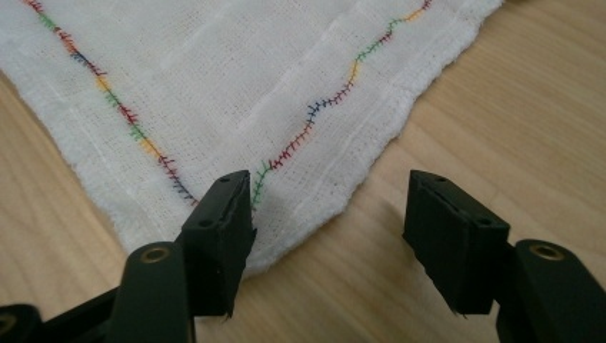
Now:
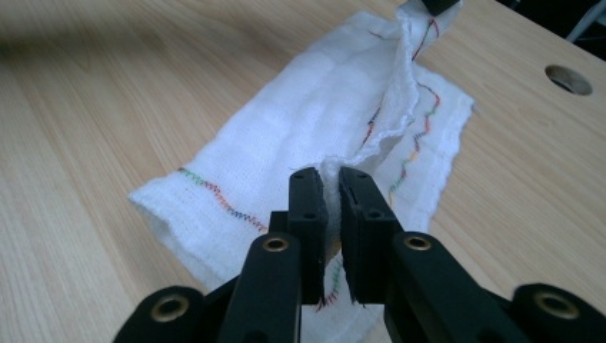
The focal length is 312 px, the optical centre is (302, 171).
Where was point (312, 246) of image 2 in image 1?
on the gripper
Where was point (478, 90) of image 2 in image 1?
out of view
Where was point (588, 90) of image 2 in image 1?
out of view
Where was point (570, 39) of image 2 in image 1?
out of view
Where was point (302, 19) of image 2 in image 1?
out of view
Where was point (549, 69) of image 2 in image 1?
out of view
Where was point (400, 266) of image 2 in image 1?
on the gripper
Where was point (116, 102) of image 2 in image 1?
out of view
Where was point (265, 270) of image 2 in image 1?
on the gripper
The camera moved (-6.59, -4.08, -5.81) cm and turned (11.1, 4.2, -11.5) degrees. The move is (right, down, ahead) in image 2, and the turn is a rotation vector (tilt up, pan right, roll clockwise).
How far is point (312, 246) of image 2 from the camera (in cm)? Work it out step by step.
In image 1: it moves with the camera, so can't triangulate
Depth by eye ≈ 7.6 cm
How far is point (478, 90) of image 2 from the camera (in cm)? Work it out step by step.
In image 1: out of view, so can't triangulate
Depth by eye ≈ 29.3 cm
